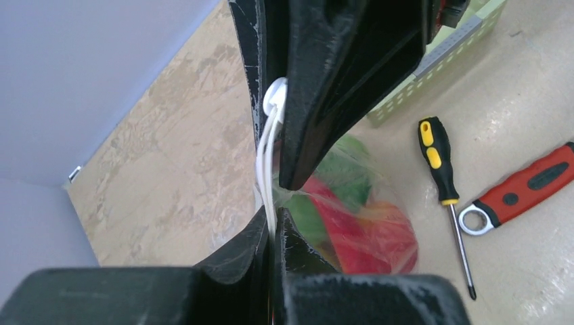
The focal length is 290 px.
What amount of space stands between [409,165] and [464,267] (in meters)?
0.124

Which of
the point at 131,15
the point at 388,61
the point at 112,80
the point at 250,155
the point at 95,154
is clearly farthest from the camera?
the point at 95,154

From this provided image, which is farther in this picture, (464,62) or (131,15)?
(131,15)

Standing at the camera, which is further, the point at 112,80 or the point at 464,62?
the point at 112,80

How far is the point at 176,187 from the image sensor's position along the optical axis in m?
0.489

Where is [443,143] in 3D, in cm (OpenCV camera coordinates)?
(17.0, -2.2, 32.4)

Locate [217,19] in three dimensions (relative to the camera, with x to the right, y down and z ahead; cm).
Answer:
(-13.7, -27.1, 54.5)

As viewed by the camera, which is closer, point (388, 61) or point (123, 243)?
point (388, 61)

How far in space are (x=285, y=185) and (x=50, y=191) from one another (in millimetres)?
683

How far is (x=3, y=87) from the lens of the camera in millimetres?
449

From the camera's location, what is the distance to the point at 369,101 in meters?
0.117

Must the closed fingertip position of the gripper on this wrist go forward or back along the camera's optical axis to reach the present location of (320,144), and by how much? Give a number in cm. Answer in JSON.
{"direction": "back", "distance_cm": 3.6}

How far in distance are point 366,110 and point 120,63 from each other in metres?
0.563

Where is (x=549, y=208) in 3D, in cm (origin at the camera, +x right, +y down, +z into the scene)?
(26.4, 4.5, 29.4)

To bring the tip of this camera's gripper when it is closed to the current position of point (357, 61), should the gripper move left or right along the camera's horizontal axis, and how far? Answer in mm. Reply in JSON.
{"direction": "right", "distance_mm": 29}

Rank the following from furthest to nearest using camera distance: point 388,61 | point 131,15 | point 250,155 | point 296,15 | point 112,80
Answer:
point 112,80, point 131,15, point 250,155, point 388,61, point 296,15

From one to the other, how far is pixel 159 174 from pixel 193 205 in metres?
0.098

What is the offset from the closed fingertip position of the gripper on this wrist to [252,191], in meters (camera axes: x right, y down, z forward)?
(-0.049, 0.017, 0.283)

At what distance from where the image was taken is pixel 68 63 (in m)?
0.480

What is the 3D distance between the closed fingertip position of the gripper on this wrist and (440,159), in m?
0.248

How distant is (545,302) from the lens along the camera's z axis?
0.279 metres

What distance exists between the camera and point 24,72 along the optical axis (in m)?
0.451

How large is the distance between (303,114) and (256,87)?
0.027 m

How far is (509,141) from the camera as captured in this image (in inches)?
12.61

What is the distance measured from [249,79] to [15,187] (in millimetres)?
664

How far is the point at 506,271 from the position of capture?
29.6cm

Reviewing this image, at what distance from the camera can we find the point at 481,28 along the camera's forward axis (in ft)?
1.062
